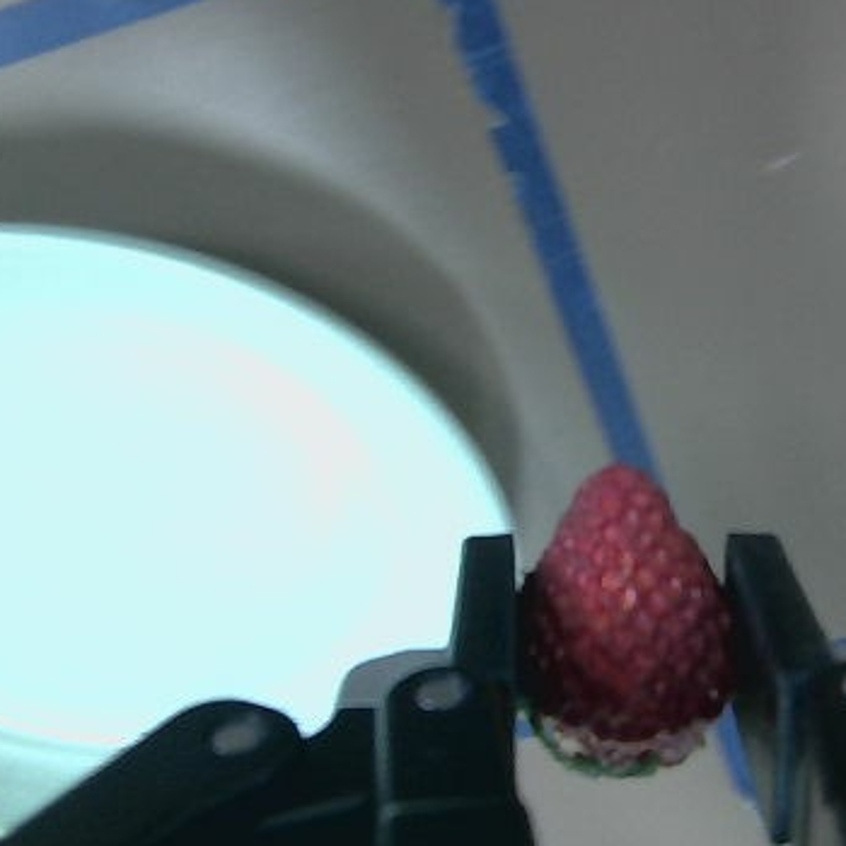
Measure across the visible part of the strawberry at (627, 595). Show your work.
True size ≈ 3.7 cm
Edges: (627, 465), (627, 777)
Apparent size = 777 − 465 = 312 px
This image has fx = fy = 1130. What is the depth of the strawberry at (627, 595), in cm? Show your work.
Distance = focal length × true size / apparent size = 1130 × 3.7 / 312 = 13.4 cm
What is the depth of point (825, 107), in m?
0.226
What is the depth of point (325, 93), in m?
0.215
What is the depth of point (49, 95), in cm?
21.0
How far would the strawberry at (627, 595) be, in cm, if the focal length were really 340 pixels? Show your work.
Distance = focal length × true size / apparent size = 340 × 3.7 / 312 = 4.0 cm
